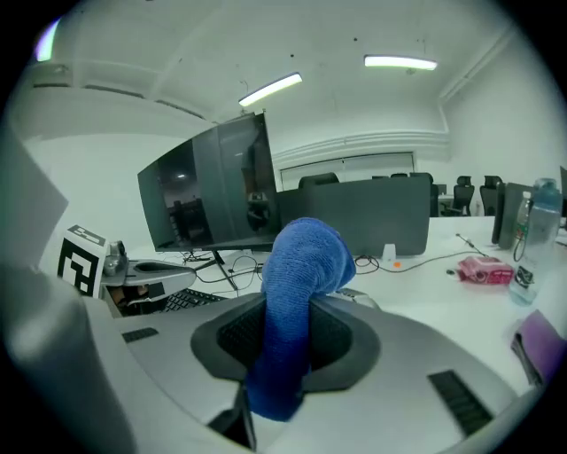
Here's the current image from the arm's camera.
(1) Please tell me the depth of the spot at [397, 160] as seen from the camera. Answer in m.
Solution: 2.274 m
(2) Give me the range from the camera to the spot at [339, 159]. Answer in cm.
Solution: 275.2 cm
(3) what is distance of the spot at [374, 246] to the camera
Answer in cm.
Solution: 37.1 cm
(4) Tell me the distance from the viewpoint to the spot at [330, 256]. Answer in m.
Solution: 0.097 m
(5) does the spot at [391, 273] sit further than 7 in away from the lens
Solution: yes
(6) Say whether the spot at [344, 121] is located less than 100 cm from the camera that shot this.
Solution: no
